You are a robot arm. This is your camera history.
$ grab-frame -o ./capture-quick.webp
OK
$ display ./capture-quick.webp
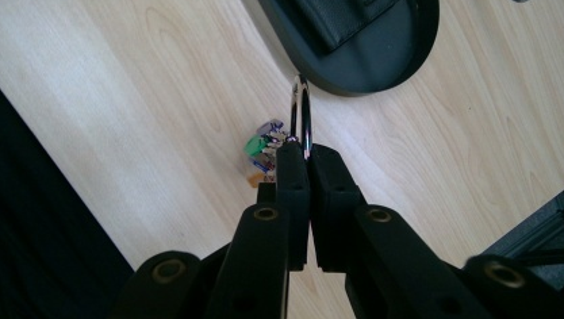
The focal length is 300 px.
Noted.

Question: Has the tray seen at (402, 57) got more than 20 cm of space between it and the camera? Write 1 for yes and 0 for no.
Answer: 1

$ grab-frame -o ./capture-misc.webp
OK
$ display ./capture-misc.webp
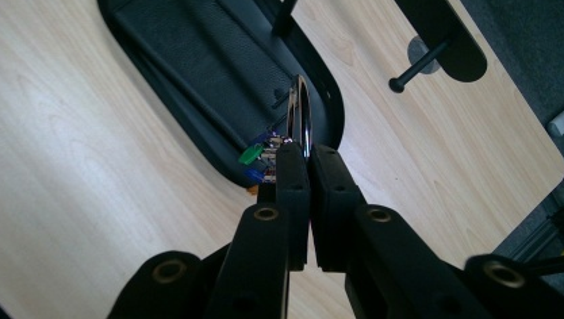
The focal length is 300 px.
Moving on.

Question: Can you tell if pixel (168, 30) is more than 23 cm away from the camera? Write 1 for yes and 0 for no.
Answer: 1

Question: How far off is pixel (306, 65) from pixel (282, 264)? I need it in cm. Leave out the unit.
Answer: 29.7

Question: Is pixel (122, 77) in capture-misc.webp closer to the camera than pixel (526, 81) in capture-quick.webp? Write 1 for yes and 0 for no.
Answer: 1

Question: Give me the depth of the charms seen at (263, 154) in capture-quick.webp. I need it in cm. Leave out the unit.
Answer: 27.9

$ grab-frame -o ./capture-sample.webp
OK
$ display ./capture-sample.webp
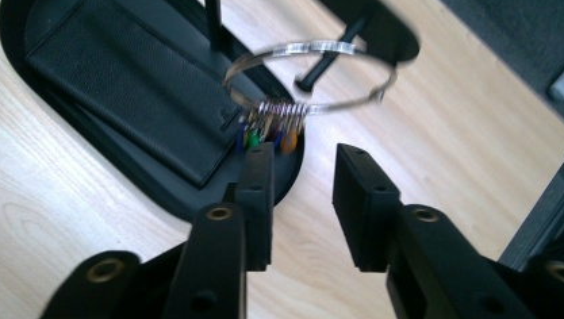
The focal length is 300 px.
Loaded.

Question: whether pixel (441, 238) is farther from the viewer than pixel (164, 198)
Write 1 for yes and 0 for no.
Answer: 0

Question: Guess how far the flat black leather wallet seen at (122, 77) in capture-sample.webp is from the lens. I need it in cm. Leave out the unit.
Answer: 26.8

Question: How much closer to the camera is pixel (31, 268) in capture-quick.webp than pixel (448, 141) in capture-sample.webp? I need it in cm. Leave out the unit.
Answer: 5.2

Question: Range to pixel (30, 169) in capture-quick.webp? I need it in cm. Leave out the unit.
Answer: 25.4

